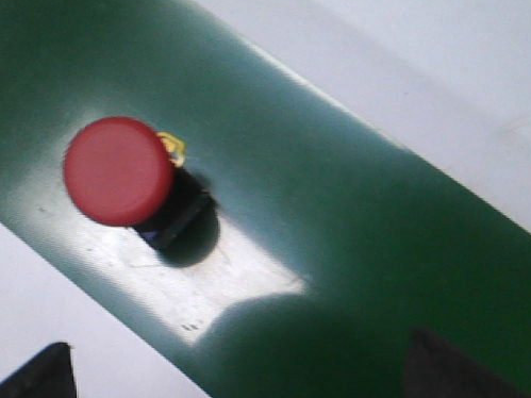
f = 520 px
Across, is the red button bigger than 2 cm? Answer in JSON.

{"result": true}

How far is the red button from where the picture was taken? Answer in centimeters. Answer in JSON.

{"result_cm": 16.5}

